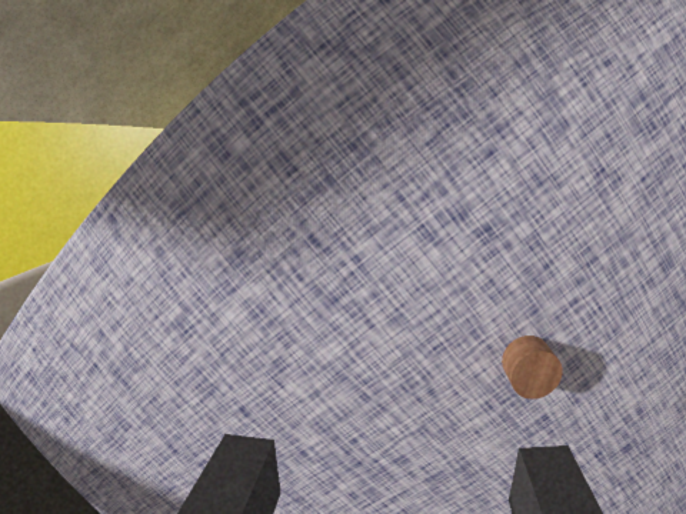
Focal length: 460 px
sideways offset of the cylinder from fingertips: right 6.6 centimeters
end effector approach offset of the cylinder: 11.3 centimeters
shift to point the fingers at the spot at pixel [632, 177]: right 12.2 centimeters and up 6.8 centimeters
